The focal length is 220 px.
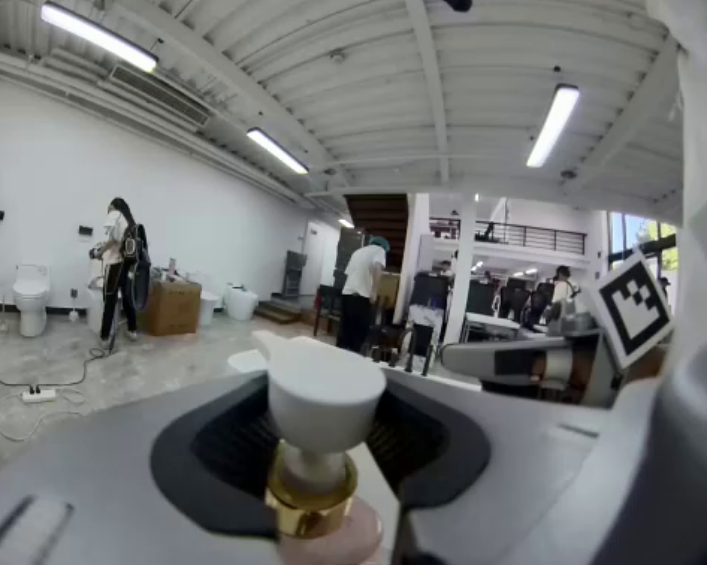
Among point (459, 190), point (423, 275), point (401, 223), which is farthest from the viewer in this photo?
point (401, 223)

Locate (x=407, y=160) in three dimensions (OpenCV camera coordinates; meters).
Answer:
(0.840, -1.774, 3.058)

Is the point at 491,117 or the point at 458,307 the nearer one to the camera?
the point at 491,117

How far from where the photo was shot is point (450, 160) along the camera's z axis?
112.50 inches

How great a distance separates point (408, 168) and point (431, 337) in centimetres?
250.2

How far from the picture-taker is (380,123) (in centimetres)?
226.1

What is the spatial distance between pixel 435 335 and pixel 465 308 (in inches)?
30.99

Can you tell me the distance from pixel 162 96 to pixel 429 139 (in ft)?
10.241

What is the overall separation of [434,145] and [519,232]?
7709 millimetres

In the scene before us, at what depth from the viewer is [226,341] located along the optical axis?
242.8 centimetres

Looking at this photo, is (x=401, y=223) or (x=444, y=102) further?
(x=401, y=223)

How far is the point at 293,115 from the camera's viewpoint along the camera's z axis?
2189 millimetres

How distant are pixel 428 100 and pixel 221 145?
3115 mm

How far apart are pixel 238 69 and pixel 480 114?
2414 mm

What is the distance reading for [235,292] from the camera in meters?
3.435

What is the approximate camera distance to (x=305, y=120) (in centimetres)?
228.4

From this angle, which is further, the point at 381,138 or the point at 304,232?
the point at 304,232

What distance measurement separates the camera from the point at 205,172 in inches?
108.11

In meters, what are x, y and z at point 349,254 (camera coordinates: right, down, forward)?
(-0.076, -0.507, 4.112)

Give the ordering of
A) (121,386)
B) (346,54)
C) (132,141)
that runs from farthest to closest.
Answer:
(132,141) → (346,54) → (121,386)

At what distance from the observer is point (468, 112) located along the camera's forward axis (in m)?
1.847

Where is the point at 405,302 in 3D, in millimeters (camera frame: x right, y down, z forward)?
(910, 353, 3941)

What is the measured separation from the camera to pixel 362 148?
9.401 feet
